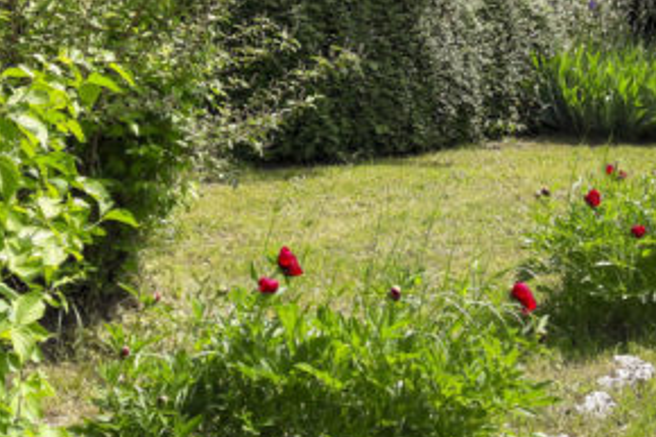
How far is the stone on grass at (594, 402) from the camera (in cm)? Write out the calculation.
Edges: (577, 405), (615, 405)
Actual span ~ 12.9 cm
Apparent span = 615 - 577 = 38 px
Focal length ~ 860 px
Depth = focal length * actual span / apparent span = 860 * 12.9 / 38 = 291.9 cm
